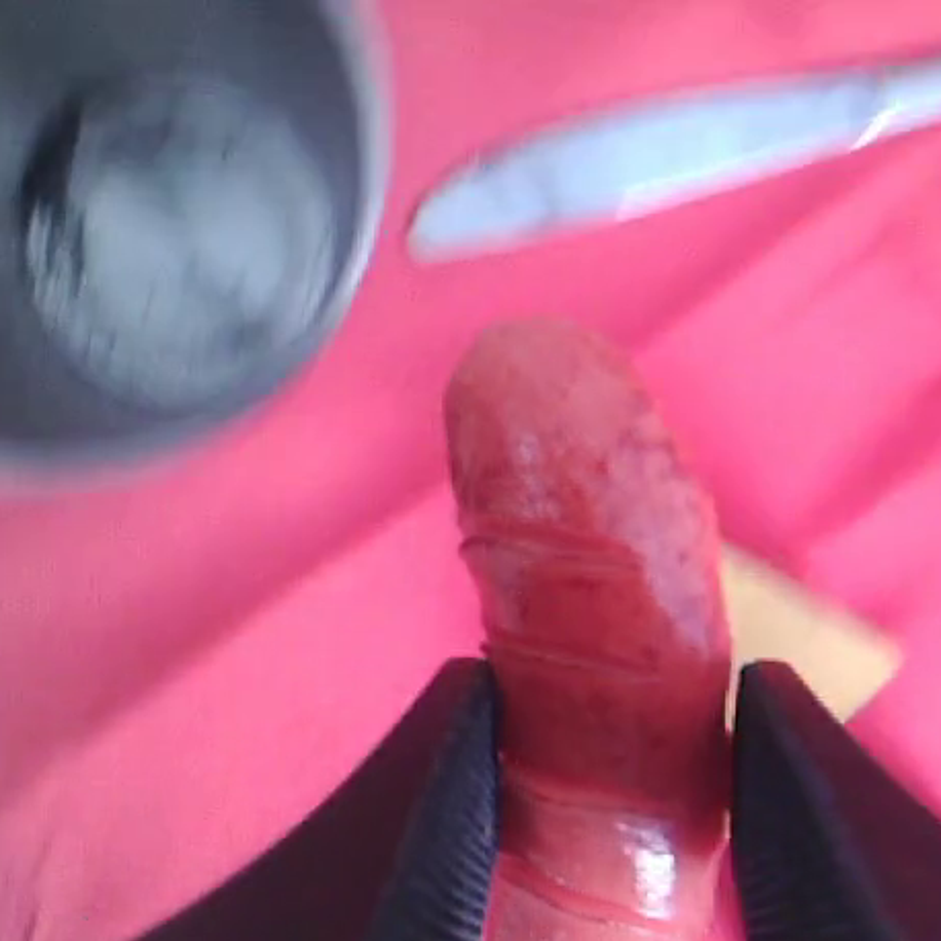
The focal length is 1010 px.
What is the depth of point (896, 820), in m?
0.077
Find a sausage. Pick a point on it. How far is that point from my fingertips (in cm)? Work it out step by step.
Where the fingertips would meet: pixel (622, 737), depth ~ 12.0 cm
Sausage: pixel (588, 529), depth ~ 9.8 cm
Forward = object depth - fingertip depth = 9.8 - 12.0 = -2.2 cm
Right of the fingertips ~ -0.4 cm
Down from the fingertips ~ -2.6 cm
Straight-line distance = sqrt(forward**2 + right**2 + down**2) = sqrt((-2.2)**2 + (-0.4)**2 + (-2.6)**2) = 3.4 cm
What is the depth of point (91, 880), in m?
0.199
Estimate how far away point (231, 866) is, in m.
0.205
